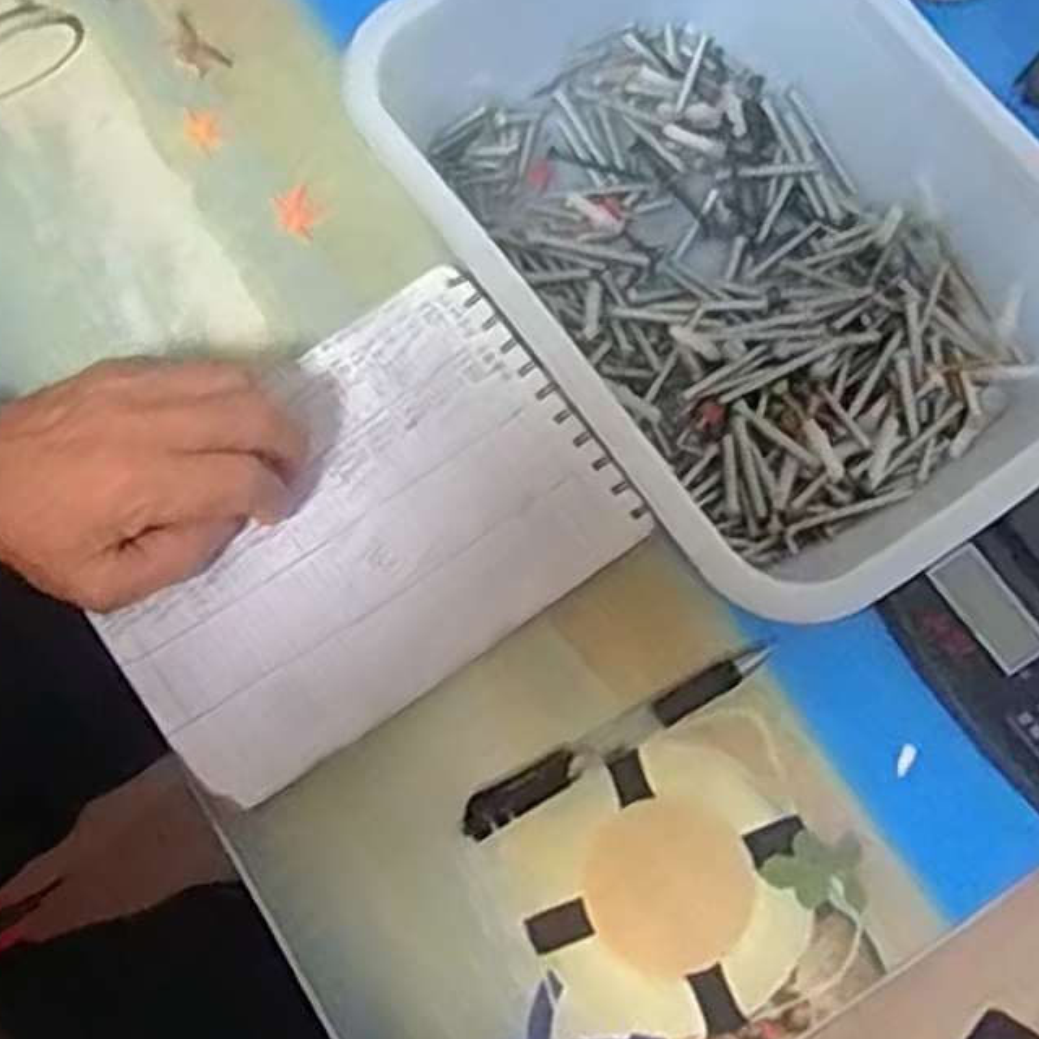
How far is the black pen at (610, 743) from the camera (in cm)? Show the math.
Opposite edges: (461, 826), (762, 644)
True size parallel to the image plane ≈ 13.5 cm
Size in pixels = √((762 - 461)² + (826 - 644)²) = 352 px
Focal length ≈ 1130 px
Depth = focal length × true size / size in pixels = 1130 × 13.5 / 352 = 43.3 cm
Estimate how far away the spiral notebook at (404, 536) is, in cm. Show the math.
Opposite edges: (129, 685), (553, 388)
True size parallel to the image plane ≈ 20.3 cm
Size in pixels = √((553 - 129)² + (685 - 388)²) = 518 px
Depth = focal length × true size / size in pixels = 1130 × 20.3 / 518 = 44.3 cm
